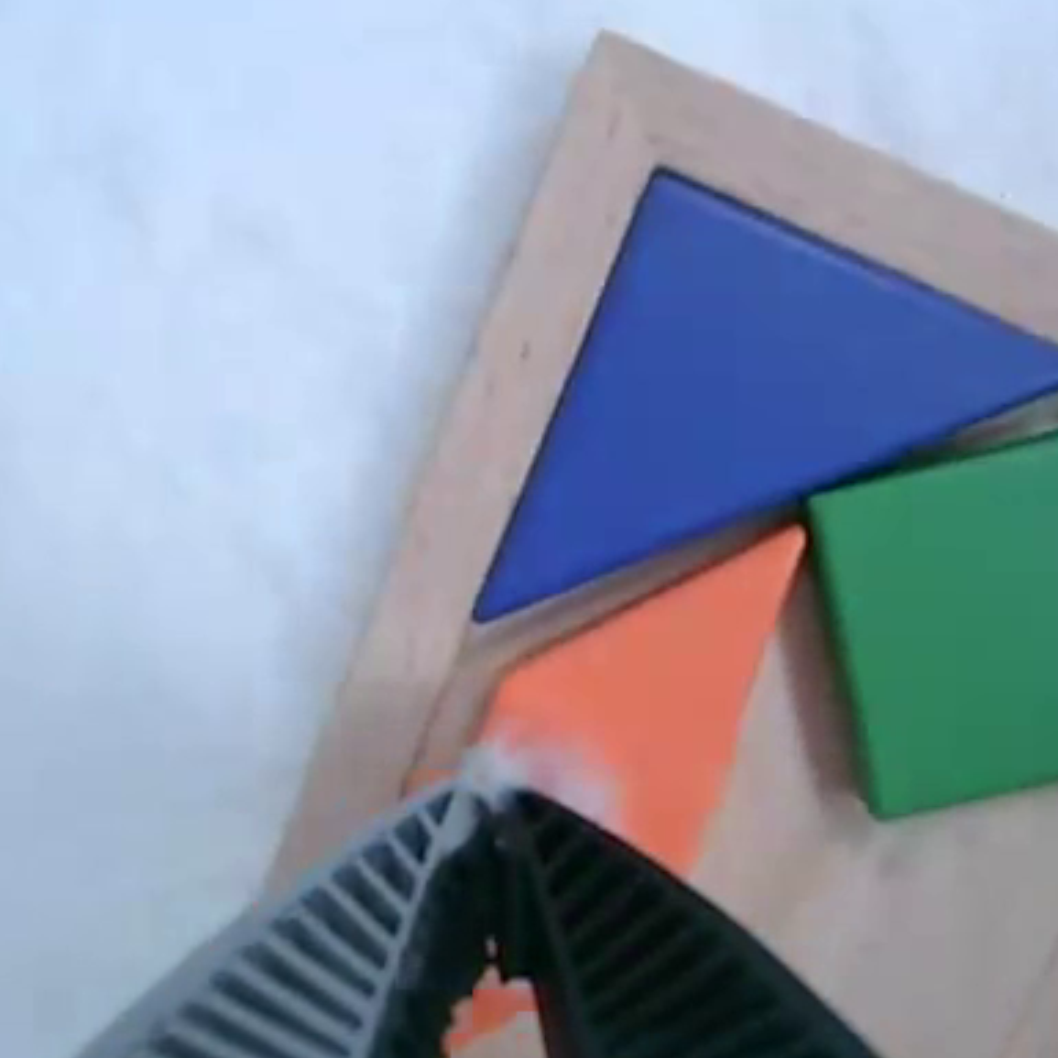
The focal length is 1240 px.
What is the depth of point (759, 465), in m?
0.124
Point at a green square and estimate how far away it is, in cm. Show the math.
Location: (1004, 600)
Opposite edges: (976, 458), (1048, 780)
Apparent size = √((1048 - 976)² + (780 - 458)²) = 330 px
Physical size ≈ 3.4 cm
Depth = focal length × physical size / apparent size = 1240 × 3.4 / 330 = 12.8 cm
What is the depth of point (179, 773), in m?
0.139
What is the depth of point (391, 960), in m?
0.099
